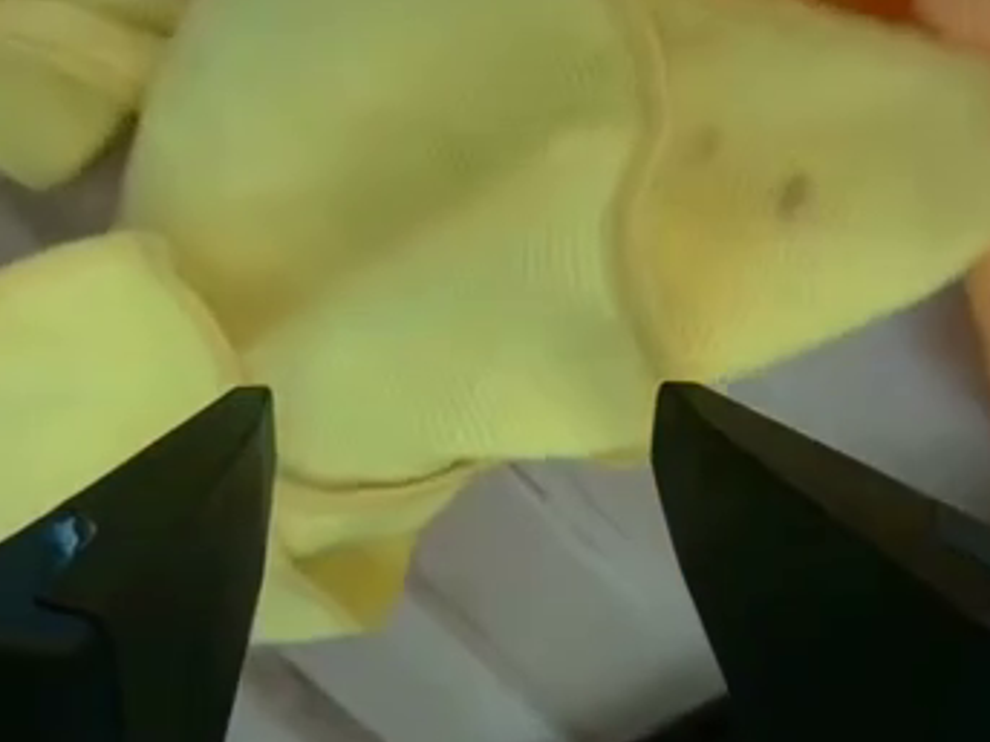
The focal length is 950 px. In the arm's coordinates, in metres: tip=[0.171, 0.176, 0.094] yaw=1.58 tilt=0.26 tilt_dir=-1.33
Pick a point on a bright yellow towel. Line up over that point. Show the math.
Bright yellow towel: at (541, 174)
Where the gripper would land: (536, 283)
Offset right in the image ≈ -0.001 m
Offset up in the image ≈ 0.017 m
Image right, in the arm's axes = (cos(yaw), sin(yaw)) = (cos(1.58), sin(1.58)) = (-0.009, 1.000)
Image up, in the arm's axes = (-sin(yaw), cos(yaw)) = (-1.000, -0.009)
Move = offset right * image right + offset up * image up = -0.001 * (-0.009, 1.000) + 0.017 * (-1.000, -0.009) = (-0.017, -0.001) m
Target = tip + move = (0.171, 0.176) + (-0.017, -0.001) = (0.154, 0.175) m
Distance to move = sqrt((-0.017)^2 + (-0.001)^2) = 0.017 m
Lined up before moving (within 0.02 m)? 0.017 < 0.02, so yes
